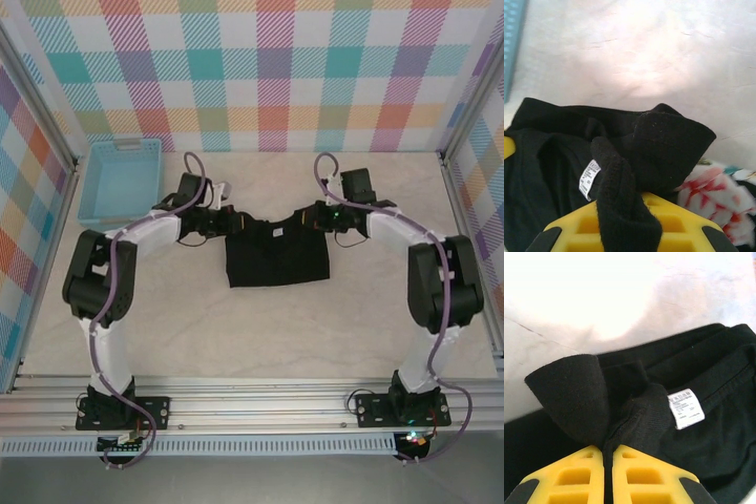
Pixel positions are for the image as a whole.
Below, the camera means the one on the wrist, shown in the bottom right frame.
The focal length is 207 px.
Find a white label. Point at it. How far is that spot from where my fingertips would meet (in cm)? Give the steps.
Where the fingertips would meet: pixel (608, 456), depth ≈ 9.3 cm
White label: pixel (686, 408), depth ≈ 15.9 cm
Forward = object depth - fingertip depth = 15.9 - 9.3 = 6.6 cm
Right of the fingertips ≈ 6.1 cm
Down from the fingertips ≈ -1.2 cm
Total distance = sqrt(forward^2 + right^2 + down^2) = sqrt(6.6^2 + 6.1^2 + (-1.2)^2) = 9.1 cm
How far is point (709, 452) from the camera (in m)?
0.173
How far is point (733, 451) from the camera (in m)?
0.181
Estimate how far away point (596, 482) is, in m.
0.061
